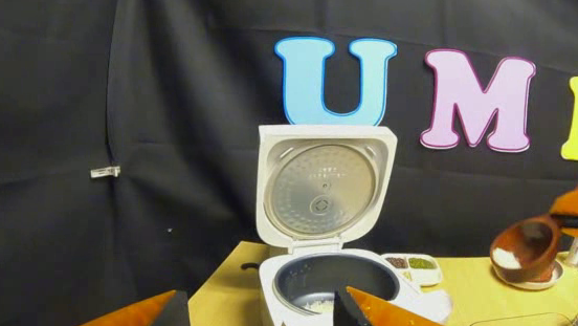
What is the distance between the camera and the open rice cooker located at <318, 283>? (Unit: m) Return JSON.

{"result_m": 0.600}

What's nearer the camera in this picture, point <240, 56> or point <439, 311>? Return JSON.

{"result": "point <439, 311>"}

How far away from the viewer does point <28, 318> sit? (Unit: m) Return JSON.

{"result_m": 0.571}

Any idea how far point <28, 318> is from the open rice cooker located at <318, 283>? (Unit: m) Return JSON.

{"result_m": 0.730}

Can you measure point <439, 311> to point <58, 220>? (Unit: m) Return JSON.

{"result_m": 0.857}

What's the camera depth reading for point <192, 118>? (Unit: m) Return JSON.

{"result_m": 0.924}

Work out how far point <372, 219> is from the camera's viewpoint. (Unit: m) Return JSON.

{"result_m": 0.621}

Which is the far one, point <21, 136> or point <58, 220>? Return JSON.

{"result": "point <58, 220>"}

